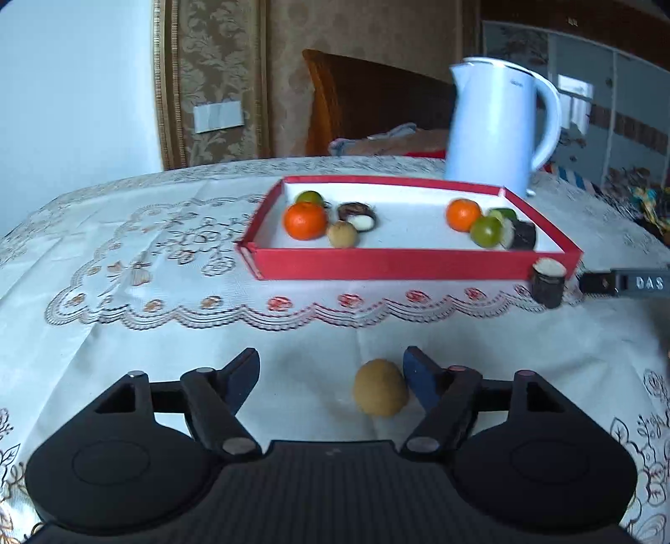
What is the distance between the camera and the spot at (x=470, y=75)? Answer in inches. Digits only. 14.4
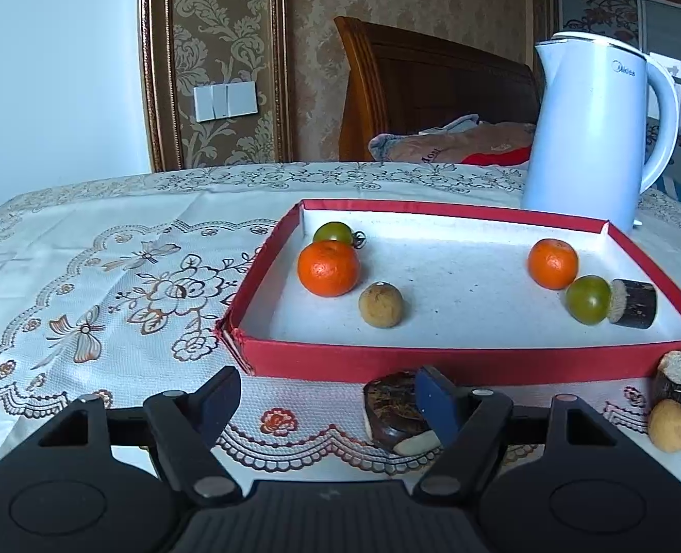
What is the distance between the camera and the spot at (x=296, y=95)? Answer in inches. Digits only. 42.6
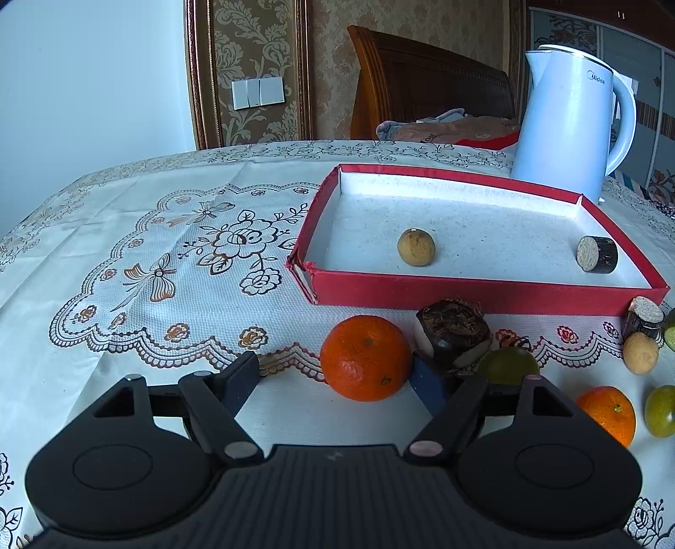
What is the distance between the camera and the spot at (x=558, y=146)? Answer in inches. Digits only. 12.3
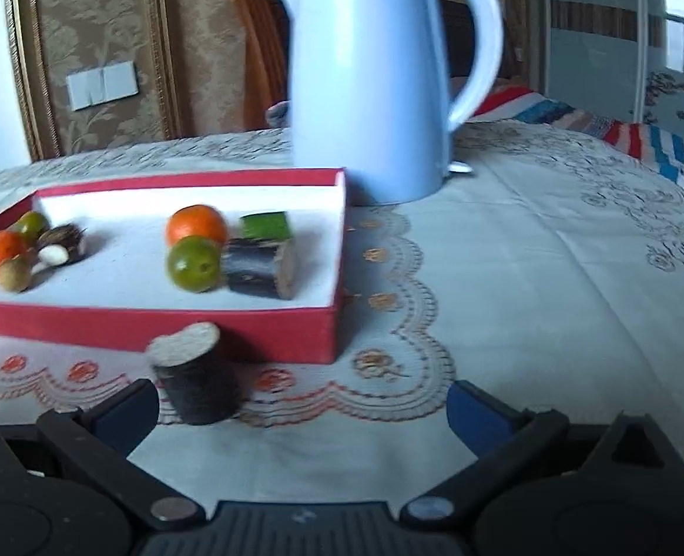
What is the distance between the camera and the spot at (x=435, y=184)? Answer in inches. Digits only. 15.8
